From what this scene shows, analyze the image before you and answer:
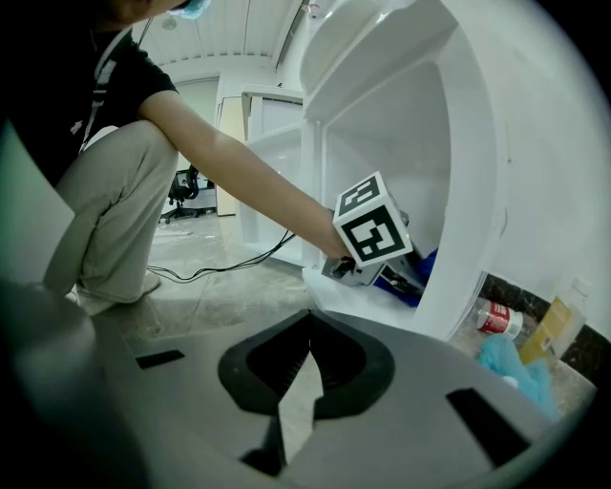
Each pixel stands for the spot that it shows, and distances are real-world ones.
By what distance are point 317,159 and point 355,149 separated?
3.49 inches

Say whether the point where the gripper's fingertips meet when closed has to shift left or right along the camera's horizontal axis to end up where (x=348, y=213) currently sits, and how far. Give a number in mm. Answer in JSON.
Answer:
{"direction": "right", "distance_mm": 52}

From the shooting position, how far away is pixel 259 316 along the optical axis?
26.3 centimetres

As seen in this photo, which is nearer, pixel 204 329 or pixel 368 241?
pixel 368 241

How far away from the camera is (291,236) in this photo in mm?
399

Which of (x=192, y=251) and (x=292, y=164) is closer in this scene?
(x=292, y=164)

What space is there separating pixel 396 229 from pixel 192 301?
1.394 ft

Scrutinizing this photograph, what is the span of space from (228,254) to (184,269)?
0.18 metres

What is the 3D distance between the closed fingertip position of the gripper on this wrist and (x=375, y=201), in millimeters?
119

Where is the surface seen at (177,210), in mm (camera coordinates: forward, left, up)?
(1671, 1894, 448)

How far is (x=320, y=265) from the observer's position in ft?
1.12

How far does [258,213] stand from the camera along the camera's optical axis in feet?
1.50

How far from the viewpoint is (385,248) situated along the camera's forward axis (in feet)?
0.47

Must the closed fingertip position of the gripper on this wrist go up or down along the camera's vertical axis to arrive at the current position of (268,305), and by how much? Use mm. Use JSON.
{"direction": "down", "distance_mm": 88}

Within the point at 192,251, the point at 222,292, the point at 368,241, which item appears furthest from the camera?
the point at 192,251

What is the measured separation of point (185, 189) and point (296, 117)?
2.01m

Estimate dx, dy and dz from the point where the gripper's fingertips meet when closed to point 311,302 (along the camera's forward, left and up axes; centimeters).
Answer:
(19.9, -1.9, -8.3)

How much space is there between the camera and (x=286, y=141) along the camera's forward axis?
0.32 m

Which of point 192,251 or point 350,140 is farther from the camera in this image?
point 192,251

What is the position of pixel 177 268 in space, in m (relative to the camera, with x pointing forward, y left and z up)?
(0.417, 0.471, -0.101)

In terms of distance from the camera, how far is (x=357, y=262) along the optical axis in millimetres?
168

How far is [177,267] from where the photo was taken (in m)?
0.42

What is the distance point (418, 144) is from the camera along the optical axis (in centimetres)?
20.5

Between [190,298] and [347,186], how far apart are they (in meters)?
0.46

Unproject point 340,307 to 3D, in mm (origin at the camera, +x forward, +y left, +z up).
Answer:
(210, -53, -103)

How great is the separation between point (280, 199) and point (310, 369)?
0.25 metres

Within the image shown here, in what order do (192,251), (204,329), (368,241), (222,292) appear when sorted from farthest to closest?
(192,251), (222,292), (204,329), (368,241)
